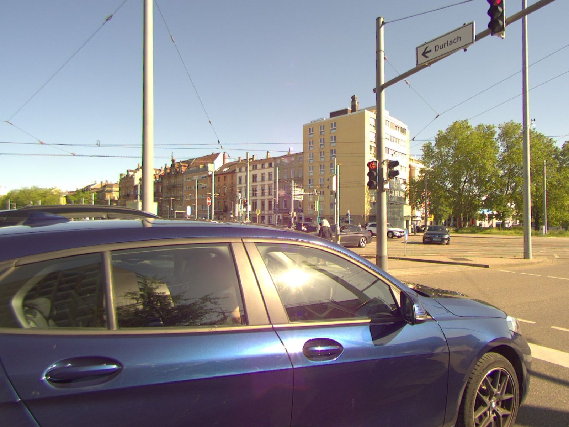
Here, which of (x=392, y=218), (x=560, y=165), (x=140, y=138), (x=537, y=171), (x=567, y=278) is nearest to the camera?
(x=140, y=138)

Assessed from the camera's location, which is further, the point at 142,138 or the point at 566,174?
the point at 566,174

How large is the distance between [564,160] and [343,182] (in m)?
40.8

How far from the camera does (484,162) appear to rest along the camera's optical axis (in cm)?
5838

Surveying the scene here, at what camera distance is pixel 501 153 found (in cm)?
5999

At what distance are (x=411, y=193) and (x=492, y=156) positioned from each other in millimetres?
14413

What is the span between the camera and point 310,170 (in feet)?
251

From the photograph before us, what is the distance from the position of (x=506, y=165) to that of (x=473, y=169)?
11210 millimetres

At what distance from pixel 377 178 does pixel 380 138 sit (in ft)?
3.87

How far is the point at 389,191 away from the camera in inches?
2868

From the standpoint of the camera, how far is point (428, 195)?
63210 mm

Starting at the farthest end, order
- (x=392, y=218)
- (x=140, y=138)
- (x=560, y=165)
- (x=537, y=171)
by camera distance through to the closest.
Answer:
1. (x=560, y=165)
2. (x=537, y=171)
3. (x=392, y=218)
4. (x=140, y=138)

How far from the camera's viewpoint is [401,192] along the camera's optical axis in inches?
2623

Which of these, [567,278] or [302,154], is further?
[302,154]

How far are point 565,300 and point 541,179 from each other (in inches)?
2540

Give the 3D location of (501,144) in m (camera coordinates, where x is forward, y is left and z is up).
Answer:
(67.36, -42.27, 12.88)

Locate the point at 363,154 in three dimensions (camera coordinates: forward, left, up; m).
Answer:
(67.66, -15.40, 10.98)

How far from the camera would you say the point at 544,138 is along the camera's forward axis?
70.6 meters

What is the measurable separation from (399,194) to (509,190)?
20419 millimetres

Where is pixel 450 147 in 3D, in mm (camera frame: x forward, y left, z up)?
(69511, -33121, 12743)

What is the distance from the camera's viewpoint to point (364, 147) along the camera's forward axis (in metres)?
67.9

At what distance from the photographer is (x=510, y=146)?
209 ft

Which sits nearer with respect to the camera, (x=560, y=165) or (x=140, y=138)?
(x=140, y=138)
